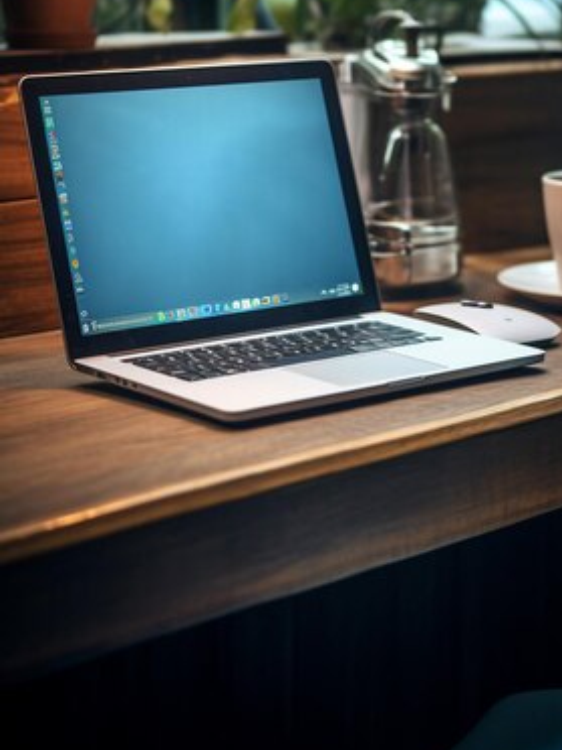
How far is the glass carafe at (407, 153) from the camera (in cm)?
206.1
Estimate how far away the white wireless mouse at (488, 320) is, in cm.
175.9
